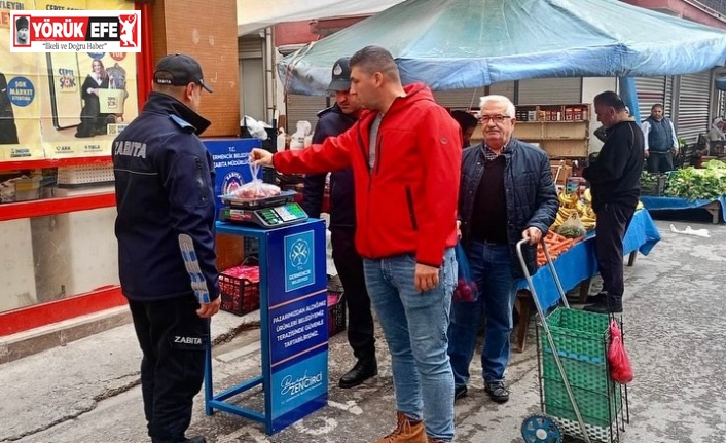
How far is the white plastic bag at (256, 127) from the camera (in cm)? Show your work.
Edges: (240, 123), (268, 134)
True span ≈ 28.6 cm
Span in pixels = √((268 - 240)² + (134 - 123)²) = 30 px
Focal length ≈ 660 px
Depth = focal length × true span / span in pixels = 660 × 28.6 / 30 = 629.2 cm
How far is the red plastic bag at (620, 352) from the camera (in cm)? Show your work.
Edges: (611, 319), (627, 384)
True span ≈ 33.6 cm
Span in pixels = √((627 - 611)² + (384 - 319)²) = 67 px
Depth = focal length × true span / span in pixels = 660 × 33.6 / 67 = 331.0 cm
